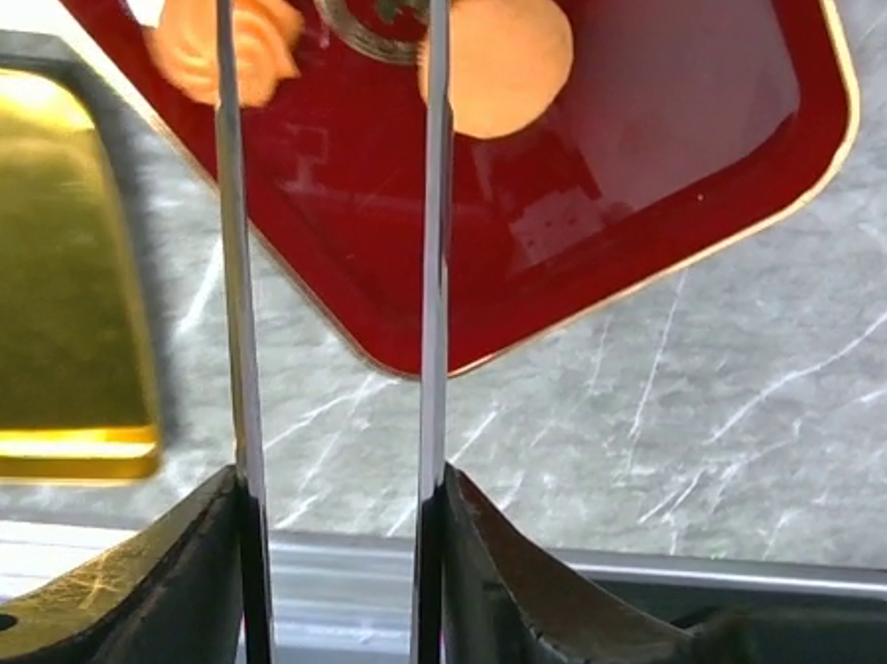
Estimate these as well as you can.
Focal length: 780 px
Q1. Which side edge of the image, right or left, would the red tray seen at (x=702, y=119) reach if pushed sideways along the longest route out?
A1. Left

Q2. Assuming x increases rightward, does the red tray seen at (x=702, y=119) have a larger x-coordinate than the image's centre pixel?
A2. Yes

